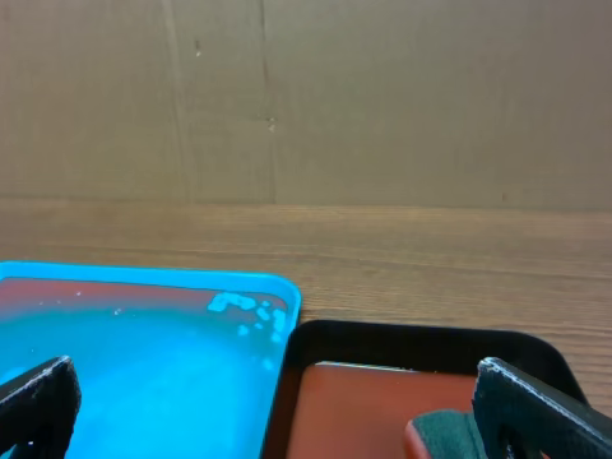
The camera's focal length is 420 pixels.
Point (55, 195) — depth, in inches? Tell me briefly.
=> The range from the camera to point (55, 195) is 28.8 inches.
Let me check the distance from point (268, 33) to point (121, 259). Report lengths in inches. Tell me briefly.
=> A straight line from point (268, 33) to point (121, 259) would be 14.1 inches long.
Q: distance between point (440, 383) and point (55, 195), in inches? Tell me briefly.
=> Measured in 3D, the distance from point (440, 383) to point (55, 195) is 28.5 inches.
